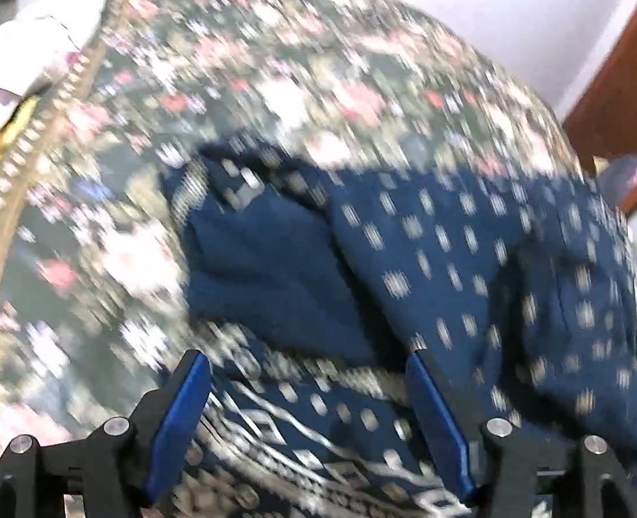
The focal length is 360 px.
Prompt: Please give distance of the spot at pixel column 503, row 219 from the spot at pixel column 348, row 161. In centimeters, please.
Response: Looks like 13.7 cm.

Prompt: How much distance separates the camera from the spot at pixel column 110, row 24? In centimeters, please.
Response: Looks like 36.2 cm.

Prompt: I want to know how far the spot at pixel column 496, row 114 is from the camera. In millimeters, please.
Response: That's 377 mm.

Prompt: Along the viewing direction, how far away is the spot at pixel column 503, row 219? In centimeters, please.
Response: Depth: 23.4 cm.

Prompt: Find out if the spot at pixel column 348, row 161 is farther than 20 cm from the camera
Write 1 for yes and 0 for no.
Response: 1

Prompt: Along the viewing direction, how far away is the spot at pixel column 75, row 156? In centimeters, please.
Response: Close to 23.3 cm.

